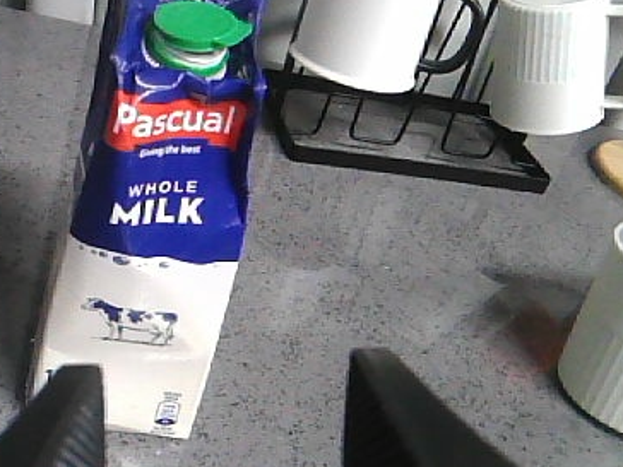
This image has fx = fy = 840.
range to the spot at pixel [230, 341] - 453 mm.
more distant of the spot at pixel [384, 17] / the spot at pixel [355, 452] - The spot at pixel [384, 17].
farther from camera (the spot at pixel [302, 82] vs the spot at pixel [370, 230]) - The spot at pixel [302, 82].
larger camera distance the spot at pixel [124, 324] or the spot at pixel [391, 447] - The spot at pixel [124, 324].
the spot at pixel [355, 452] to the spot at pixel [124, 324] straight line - 238 mm.
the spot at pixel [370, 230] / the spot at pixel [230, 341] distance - 172 mm.
